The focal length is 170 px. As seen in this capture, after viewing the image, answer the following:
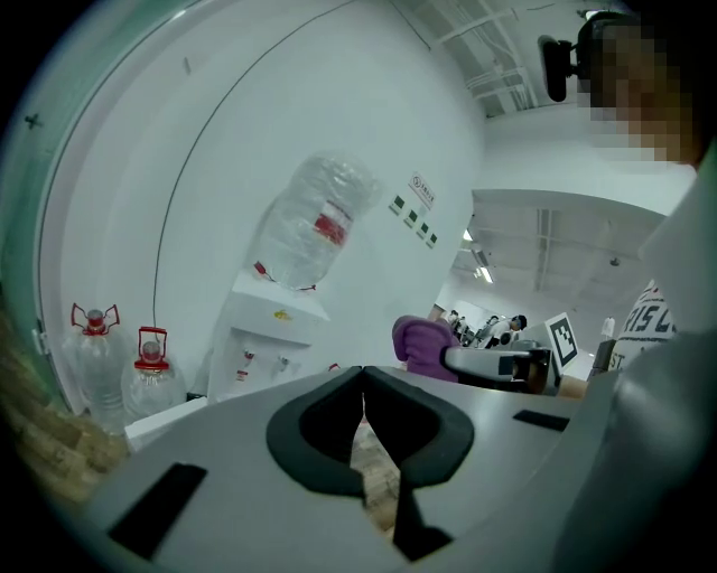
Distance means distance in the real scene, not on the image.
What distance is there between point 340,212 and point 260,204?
1.084ft

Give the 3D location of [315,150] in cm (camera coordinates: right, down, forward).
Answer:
(-18.5, -56.0, 57.9)

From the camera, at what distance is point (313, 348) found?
53.6 cm

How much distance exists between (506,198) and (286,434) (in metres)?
1.892

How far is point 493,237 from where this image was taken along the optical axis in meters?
3.567

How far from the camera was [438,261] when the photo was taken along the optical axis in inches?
48.34

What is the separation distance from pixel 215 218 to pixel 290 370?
0.604m

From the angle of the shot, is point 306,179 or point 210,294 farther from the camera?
point 210,294

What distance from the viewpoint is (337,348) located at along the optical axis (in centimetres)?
93.1

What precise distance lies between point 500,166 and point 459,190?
59.9 cm

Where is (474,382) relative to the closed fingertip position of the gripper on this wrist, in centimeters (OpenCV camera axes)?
(12.2, 5.7, 4.6)

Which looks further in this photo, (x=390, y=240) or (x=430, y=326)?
(x=390, y=240)

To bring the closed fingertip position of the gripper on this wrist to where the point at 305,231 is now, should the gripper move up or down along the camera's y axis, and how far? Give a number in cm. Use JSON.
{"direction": "up", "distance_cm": 20.2}

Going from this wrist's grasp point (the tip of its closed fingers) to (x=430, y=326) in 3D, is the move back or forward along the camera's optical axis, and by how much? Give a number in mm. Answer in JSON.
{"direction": "forward", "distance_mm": 68}

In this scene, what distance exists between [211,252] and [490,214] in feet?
14.109

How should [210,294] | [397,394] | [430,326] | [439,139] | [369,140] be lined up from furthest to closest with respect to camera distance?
[439,139]
[369,140]
[210,294]
[430,326]
[397,394]

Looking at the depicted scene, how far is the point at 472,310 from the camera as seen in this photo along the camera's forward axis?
5526 millimetres

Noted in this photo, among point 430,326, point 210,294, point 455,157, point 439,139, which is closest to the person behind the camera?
point 430,326

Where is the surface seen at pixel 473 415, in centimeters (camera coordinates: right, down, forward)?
(4.1, 4.7, 4.5)

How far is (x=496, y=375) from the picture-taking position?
0.435 ft

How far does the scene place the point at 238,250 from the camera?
54.5 centimetres

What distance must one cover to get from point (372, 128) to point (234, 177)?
2.232 ft

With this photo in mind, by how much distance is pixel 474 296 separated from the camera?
18.375ft

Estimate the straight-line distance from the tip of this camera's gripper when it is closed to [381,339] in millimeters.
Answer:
1058

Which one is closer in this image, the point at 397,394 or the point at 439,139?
the point at 397,394

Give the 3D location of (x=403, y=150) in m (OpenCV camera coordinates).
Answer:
(0.248, -0.770, 0.796)

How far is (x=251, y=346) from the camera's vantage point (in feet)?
1.399
